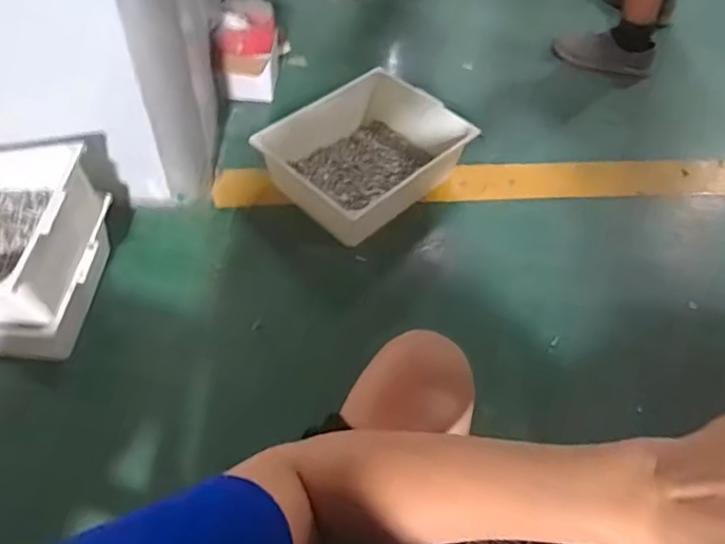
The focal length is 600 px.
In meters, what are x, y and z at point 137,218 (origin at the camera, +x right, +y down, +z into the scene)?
(-0.433, -0.102, 1.146)

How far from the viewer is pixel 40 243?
828 mm

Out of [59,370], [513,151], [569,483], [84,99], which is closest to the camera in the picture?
[569,483]

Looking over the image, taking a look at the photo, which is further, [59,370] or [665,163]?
[665,163]

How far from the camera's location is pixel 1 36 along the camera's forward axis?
0.933 m

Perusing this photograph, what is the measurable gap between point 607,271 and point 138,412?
79.5 centimetres

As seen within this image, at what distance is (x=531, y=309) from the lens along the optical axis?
3.585 ft

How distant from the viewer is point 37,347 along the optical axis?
883mm

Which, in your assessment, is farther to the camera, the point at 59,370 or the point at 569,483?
the point at 59,370

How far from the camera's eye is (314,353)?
96.4 cm

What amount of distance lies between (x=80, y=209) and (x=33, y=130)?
0.227 m

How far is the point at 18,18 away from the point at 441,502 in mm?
976

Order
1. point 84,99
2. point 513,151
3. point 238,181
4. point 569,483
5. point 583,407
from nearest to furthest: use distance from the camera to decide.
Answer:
point 569,483 < point 583,407 < point 84,99 < point 238,181 < point 513,151

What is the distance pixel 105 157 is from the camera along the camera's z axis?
40.96 inches

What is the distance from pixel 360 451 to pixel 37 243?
0.664 metres

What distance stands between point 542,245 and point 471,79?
591 millimetres

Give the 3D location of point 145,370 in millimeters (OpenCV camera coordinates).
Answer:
(-326, 148, 896)

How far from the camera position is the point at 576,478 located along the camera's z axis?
1.002 ft

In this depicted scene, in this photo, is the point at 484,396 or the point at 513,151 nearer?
the point at 484,396

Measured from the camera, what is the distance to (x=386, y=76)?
4.131 feet

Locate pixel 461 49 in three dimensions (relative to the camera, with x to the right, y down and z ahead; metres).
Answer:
(0.254, -0.574, 1.534)

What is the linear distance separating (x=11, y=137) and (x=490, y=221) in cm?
88.3

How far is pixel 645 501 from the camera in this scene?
274 millimetres
